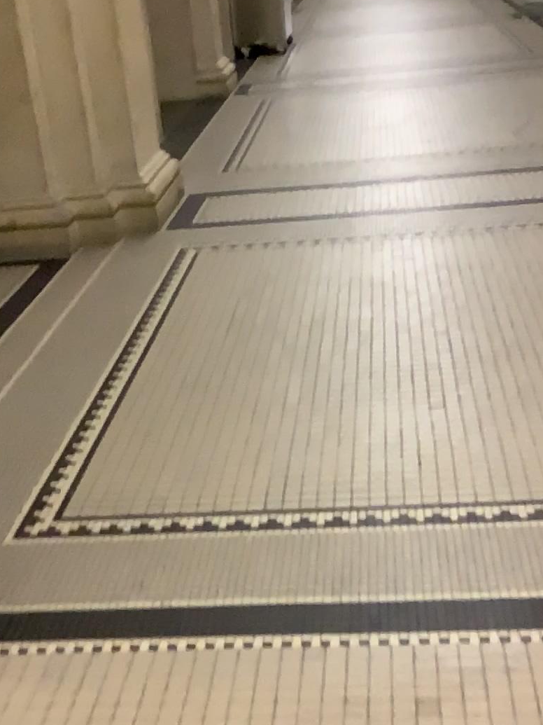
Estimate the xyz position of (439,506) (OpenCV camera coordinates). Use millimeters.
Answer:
(415, 358, 2715)

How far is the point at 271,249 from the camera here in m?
5.01

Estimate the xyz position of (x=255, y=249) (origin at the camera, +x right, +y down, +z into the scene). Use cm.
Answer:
(-7, -51, 503)

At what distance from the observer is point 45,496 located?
2942 mm

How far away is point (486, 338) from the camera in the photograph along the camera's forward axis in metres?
3.75

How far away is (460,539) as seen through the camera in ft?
8.43

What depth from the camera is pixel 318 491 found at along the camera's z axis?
2.85 m

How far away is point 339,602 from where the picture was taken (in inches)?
93.0

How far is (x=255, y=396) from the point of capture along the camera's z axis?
3465 mm

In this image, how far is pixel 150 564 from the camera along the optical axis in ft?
8.44

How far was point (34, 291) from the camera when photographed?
15.6ft
